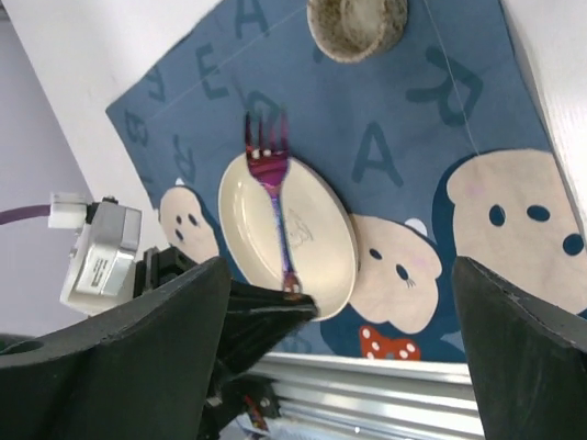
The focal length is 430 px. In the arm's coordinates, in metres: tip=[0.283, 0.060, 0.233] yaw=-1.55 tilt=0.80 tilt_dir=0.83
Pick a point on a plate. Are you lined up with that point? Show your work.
Plate: at (318, 225)
Where the gripper would land, going straight down: (517, 149)
Gap right in the image ≈ -0.192 m
Gap up in the image ≈ -0.112 m
Image right, in the arm's axes = (cos(yaw), sin(yaw)) = (cos(-1.55), sin(-1.55)) = (0.021, -1.000)
Image up, in the arm's axes = (-sin(yaw), cos(yaw)) = (1.000, 0.021)
Move = gap right × image right + gap up × image up = -0.192 × (0.021, -1.000) + (-0.112) × (1.000, 0.021) = (-0.116, 0.190) m
Goal = tip + move = (0.283, 0.060) + (-0.116, 0.190) = (0.167, 0.250) m
Distance to move = √((-0.116)² + 0.190²) = 0.223 m
Lined up (within 0.02 m)? 0.223 ≥ 0.02, so no
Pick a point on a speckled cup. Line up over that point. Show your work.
Speckled cup: at (357, 1)
Where the gripper would land, going straight down: (517, 149)
Gap right in the image ≈ -0.138 m
Gap up in the image ≈ 0.101 m
Image right, in the arm's axes = (cos(yaw), sin(yaw)) = (cos(-1.55), sin(-1.55)) = (0.021, -1.000)
Image up, in the arm's axes = (-sin(yaw), cos(yaw)) = (1.000, 0.021)
Move = gap right × image right + gap up × image up = -0.138 × (0.021, -1.000) + 0.101 × (1.000, 0.021) = (0.098, 0.140) m
Goal = tip + move = (0.283, 0.060) + (0.098, 0.140) = (0.381, 0.200) m
Distance to move = √(0.098² + 0.140²) = 0.171 m
Lined up to begin with (within 0.02 m)? 0.171 ≥ 0.02, so no
